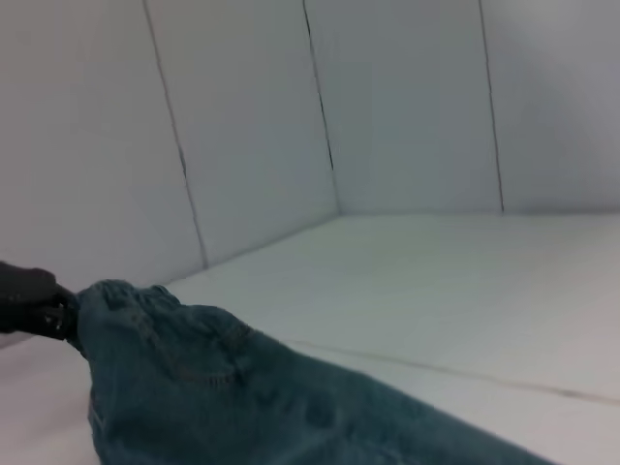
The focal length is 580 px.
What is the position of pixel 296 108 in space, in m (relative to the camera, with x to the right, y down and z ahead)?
(-0.038, -0.248, 1.165)

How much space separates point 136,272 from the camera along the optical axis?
3.076ft

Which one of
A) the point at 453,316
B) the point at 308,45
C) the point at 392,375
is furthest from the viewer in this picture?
the point at 308,45

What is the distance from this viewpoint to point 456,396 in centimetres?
46.4

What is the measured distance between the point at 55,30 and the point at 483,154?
703 mm

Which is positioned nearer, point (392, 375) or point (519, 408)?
point (519, 408)

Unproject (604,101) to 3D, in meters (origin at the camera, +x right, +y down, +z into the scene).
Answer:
(0.430, -0.199, 0.885)

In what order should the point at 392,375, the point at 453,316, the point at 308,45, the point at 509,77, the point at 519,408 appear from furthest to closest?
the point at 308,45 → the point at 509,77 → the point at 453,316 → the point at 392,375 → the point at 519,408

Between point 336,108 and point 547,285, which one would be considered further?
point 336,108

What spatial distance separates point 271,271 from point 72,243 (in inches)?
11.86

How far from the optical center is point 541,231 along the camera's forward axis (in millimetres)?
904

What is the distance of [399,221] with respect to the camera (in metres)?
1.15

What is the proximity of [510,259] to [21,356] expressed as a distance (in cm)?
65.1

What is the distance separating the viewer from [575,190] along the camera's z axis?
3.118ft

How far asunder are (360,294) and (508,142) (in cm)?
42.3

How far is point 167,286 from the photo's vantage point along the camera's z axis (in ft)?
3.20

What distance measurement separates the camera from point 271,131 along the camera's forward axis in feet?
3.68

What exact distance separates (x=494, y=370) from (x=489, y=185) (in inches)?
23.83

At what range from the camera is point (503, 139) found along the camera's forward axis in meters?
1.00

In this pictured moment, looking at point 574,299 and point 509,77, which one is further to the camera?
point 509,77

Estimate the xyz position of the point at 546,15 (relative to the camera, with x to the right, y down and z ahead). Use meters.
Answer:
(0.351, -0.332, 0.902)

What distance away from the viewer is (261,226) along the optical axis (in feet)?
3.68

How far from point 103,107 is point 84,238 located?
7.76 inches
